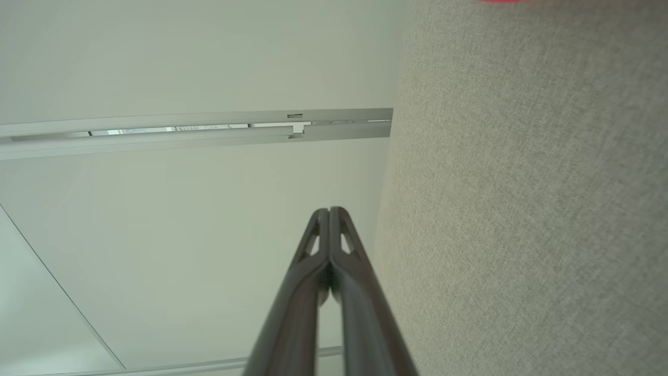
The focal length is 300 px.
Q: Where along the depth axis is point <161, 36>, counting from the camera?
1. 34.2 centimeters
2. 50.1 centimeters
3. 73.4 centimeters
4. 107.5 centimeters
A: 2
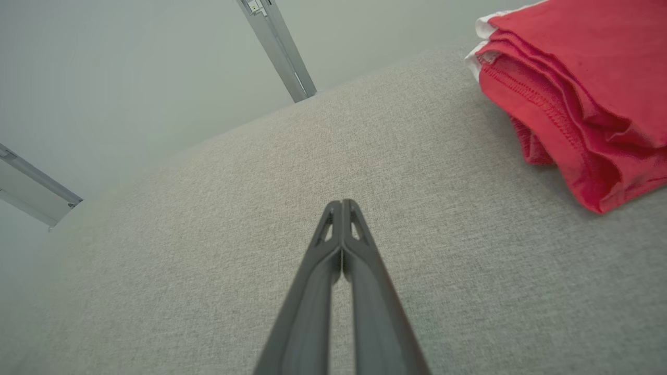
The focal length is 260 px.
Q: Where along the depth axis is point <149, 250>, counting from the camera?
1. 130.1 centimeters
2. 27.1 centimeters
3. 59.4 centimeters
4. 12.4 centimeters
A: 2
